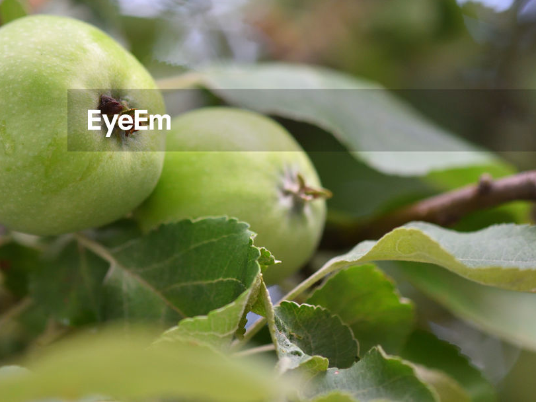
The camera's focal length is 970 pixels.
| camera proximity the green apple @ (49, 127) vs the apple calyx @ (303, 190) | green apple |
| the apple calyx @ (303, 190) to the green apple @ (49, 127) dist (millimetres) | 74 |
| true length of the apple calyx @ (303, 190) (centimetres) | 1.3 |
